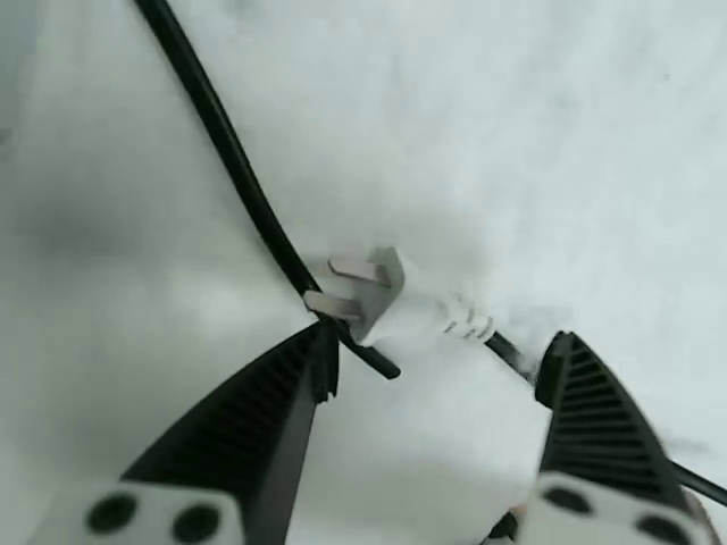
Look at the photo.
I want to know how far the loose two-prong plug seen at [369, 290] is from the spot at [332, 300]. (in centimeters)
1.0
Depth reading at the loose two-prong plug seen at [369, 290]? (in centimeters)
13.3
How far away does the spot at [649, 363] sit from the point where this was shot? (in centimeters)
15.3
the spot at [207, 34] further from lens than the spot at [587, 510]
True or false?
true
please estimate depth for the spot at [332, 300]
(in centimeters)
13.5
How far from the camera would you say the spot at [422, 33] is? (in centimeters)
10.3
camera to the spot at [90, 99] distance pls
(in centimeters)
10.9
Is the spot at [474, 103] less than 6 centimeters out from the lens? True or false?
false
